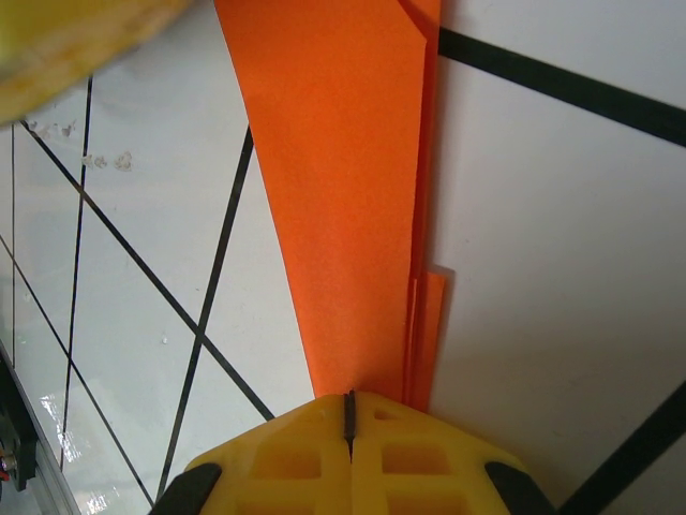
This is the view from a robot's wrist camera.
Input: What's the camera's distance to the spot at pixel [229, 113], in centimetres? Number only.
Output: 11.1
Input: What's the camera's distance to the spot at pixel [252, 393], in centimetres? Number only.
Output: 12.2
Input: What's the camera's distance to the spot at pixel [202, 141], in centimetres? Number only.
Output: 12.1
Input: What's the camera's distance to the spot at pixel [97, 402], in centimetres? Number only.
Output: 21.1
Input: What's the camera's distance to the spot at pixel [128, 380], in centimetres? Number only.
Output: 18.1
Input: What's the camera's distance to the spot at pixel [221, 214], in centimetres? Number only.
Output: 12.0
